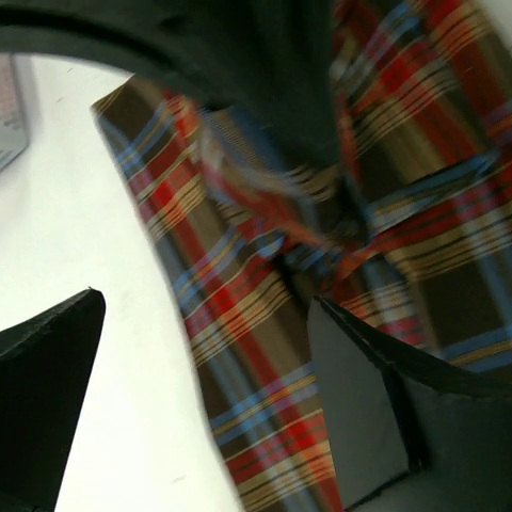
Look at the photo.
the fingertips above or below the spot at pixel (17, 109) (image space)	Below
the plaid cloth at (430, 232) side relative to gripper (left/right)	Right
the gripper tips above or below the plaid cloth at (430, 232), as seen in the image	Below
